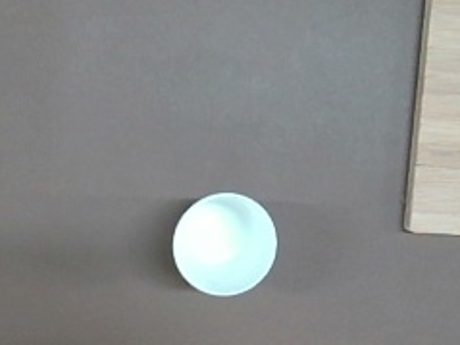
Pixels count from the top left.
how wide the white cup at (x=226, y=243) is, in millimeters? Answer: 78 mm
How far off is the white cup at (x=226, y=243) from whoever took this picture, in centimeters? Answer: It's roughly 60.4 cm from the lens.
